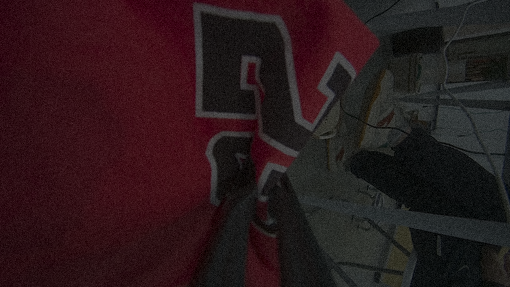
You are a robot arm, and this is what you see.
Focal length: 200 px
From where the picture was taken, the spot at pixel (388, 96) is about 0.605 m away.
